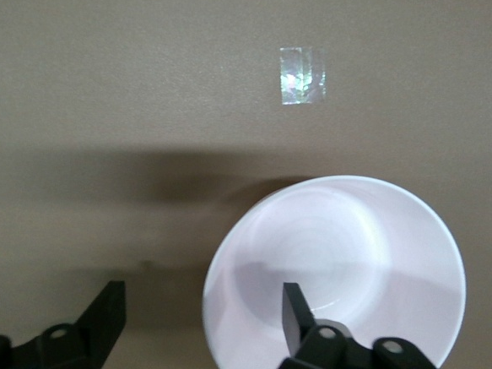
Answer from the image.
fingertip approach offset of the white bowl @ column 372, row 258 (centimetres) = 2.2
TCP correction for the white bowl @ column 372, row 258 (centimetres; positive means right and down) = [9.4, -1.0]
